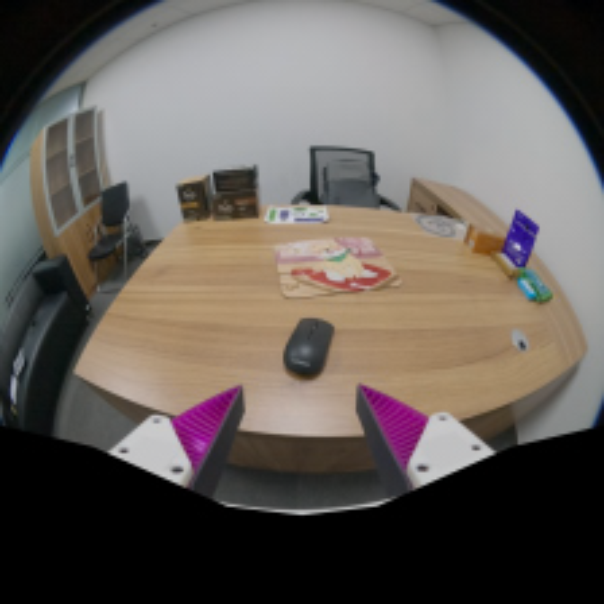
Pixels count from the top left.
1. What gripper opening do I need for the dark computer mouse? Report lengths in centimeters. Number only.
5.4
